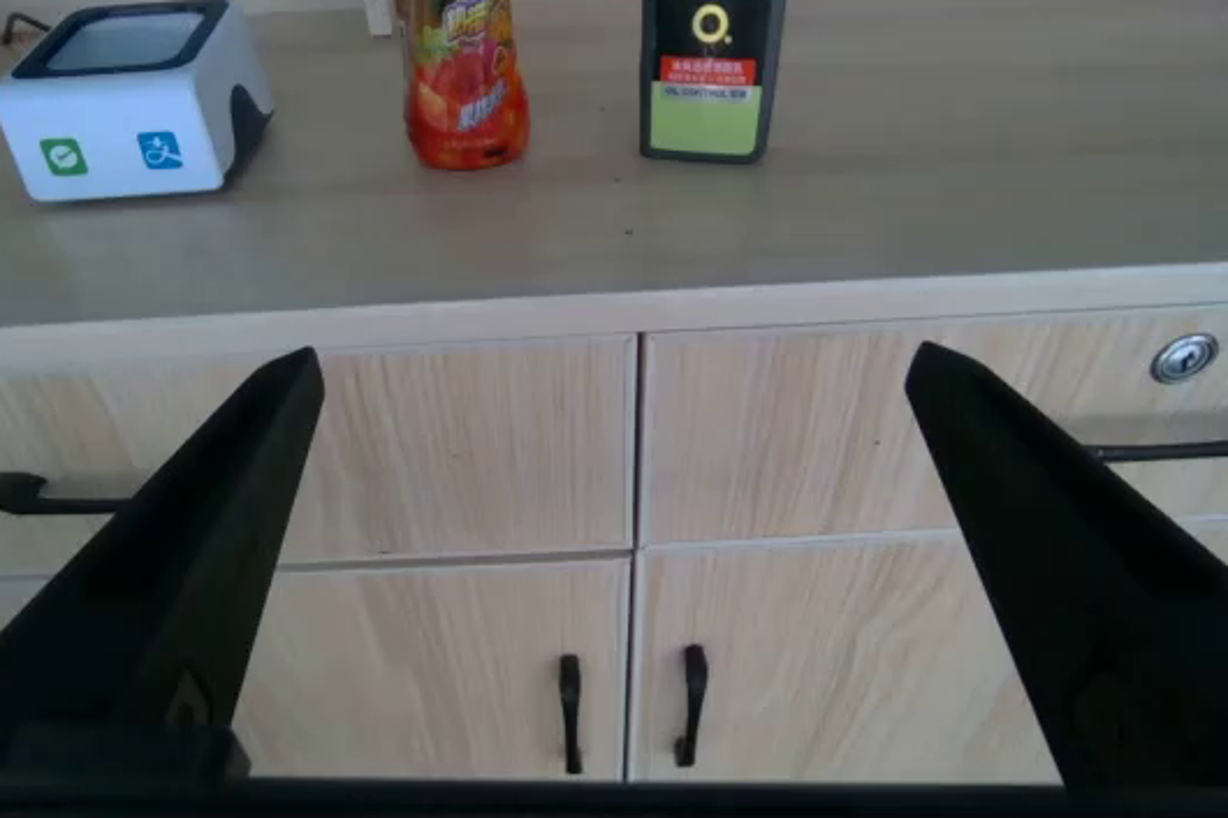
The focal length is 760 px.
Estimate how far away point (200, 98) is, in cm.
31.3
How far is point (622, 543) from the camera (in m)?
0.334
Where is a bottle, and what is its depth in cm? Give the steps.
Location: (466, 112)
Opposite edges: (410, 78), (518, 70)
Apparent size = √((518 − 410)² + (78 − 70)²) = 108 px
Physical size ≈ 4.8 cm
Distance = focal length × physical size ÷ apparent size = 760 × 4.8 ÷ 108 = 33.8 cm
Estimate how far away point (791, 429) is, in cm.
29.5
